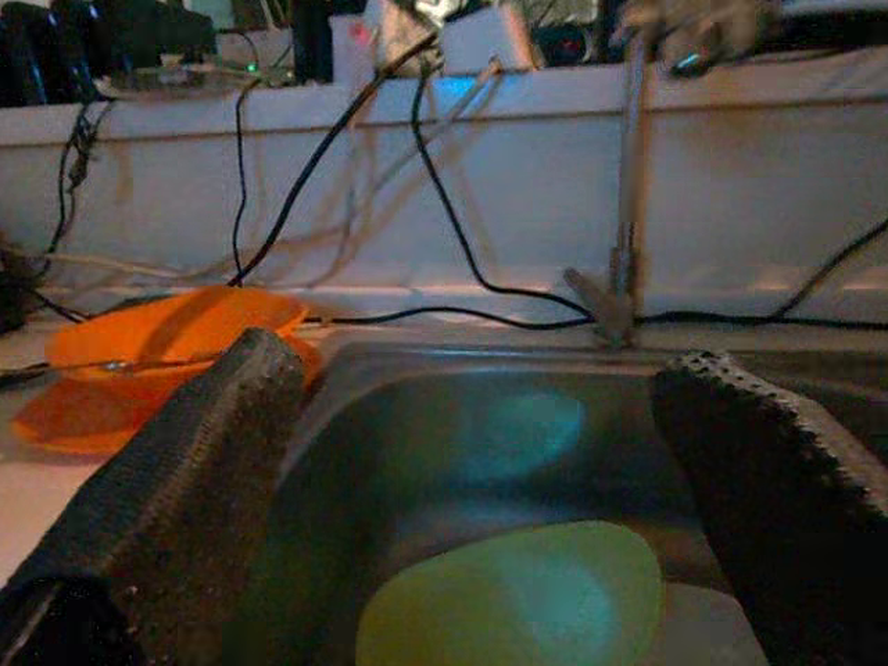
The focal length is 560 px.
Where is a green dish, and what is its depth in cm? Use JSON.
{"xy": [514, 604], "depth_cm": 41.3}
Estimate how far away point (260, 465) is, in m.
0.078
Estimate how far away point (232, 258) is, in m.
0.591
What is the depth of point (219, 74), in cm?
50.7
